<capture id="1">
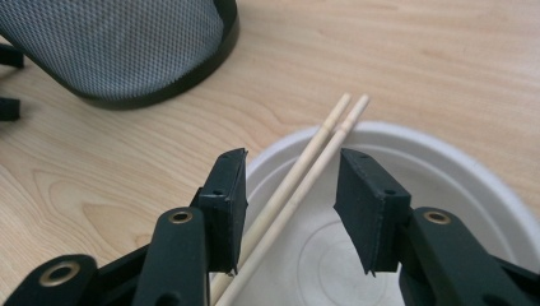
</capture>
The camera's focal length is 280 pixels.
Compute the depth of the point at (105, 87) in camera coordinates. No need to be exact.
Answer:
about 23 centimeters
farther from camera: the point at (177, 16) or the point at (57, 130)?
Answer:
the point at (57, 130)
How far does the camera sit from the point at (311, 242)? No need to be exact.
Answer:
about 16 centimeters
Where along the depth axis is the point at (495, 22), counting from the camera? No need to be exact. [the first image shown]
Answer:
about 23 centimeters
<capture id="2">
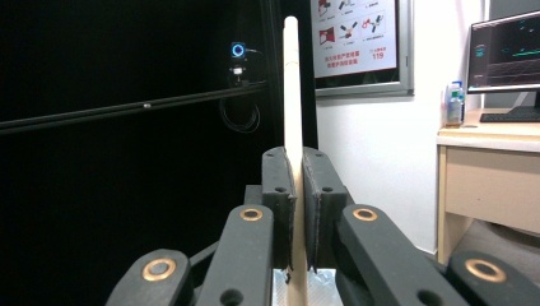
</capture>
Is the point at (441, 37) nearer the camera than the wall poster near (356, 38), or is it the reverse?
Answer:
the point at (441, 37)
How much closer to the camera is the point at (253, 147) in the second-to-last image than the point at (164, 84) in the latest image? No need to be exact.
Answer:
100 centimeters
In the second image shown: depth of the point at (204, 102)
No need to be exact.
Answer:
about 136 centimeters
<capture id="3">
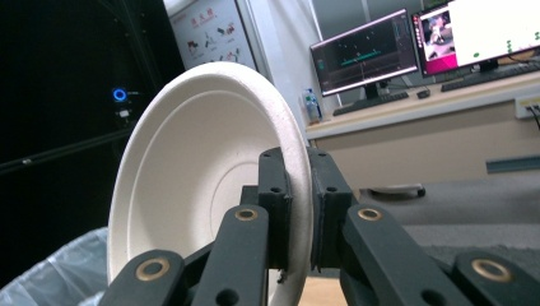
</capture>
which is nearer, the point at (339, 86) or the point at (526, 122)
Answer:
the point at (526, 122)
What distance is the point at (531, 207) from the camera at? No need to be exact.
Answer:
about 150 centimeters
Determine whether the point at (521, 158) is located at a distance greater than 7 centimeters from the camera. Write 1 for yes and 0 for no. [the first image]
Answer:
1
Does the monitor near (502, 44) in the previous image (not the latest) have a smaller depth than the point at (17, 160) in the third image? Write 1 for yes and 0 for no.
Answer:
0
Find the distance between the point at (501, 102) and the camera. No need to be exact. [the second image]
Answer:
about 170 centimeters
